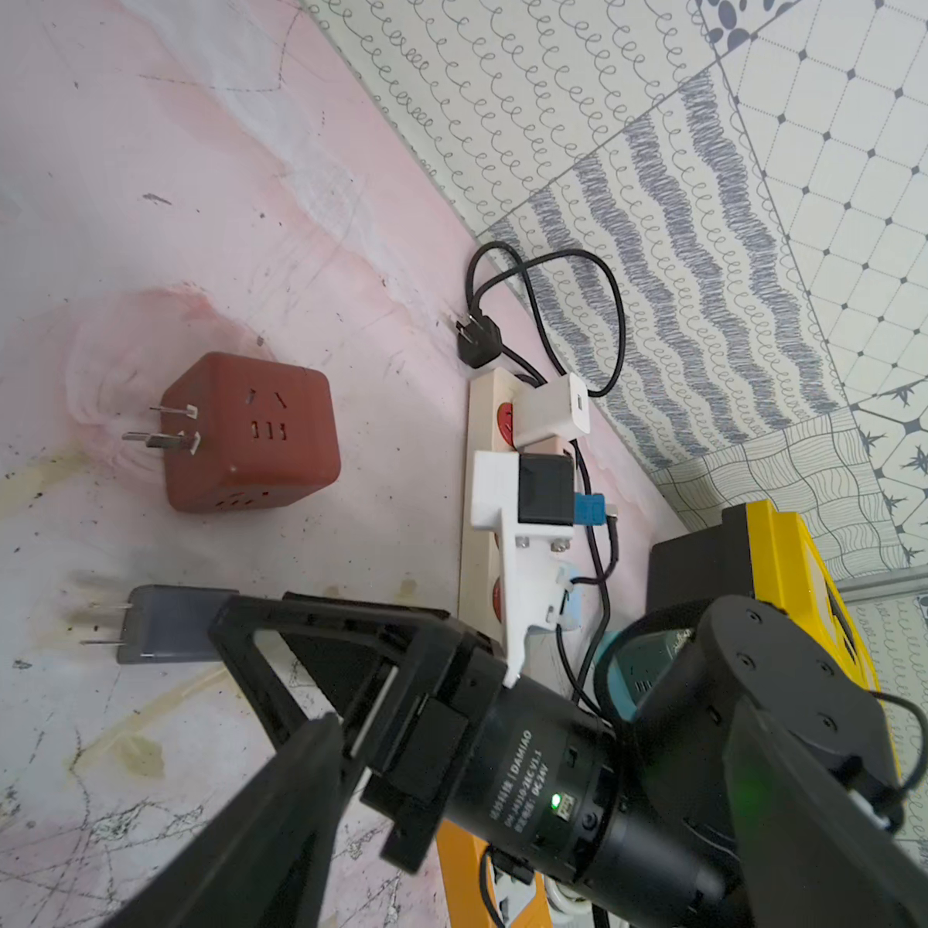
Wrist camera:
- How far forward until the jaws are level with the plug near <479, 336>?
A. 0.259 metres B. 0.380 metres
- B.
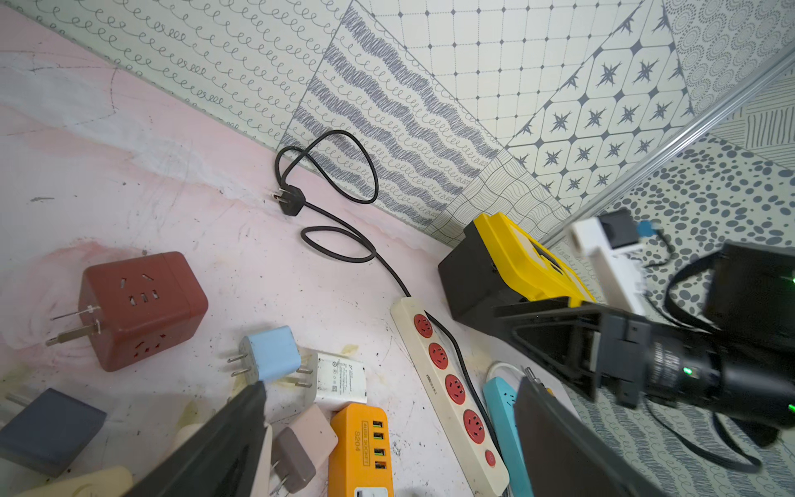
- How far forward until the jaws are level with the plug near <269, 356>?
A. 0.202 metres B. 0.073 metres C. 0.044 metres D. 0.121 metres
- D.
